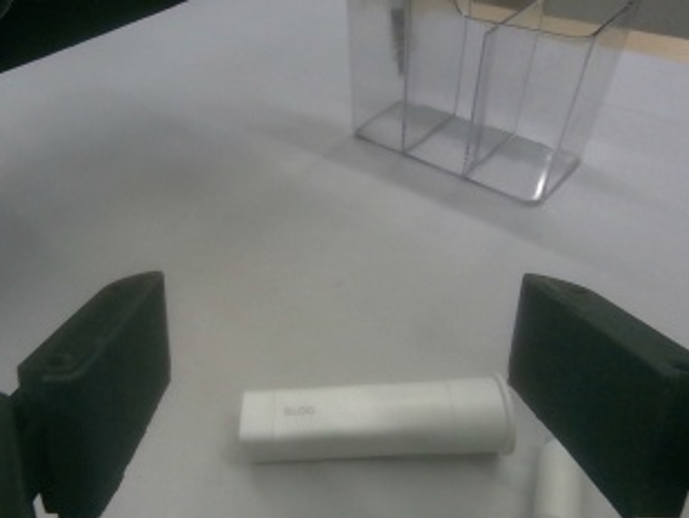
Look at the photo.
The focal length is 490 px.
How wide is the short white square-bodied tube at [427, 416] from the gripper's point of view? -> 0.022 meters
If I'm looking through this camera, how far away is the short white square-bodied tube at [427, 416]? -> 0.154 meters
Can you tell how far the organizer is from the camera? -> 0.227 meters
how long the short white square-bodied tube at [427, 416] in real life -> 0.086 meters
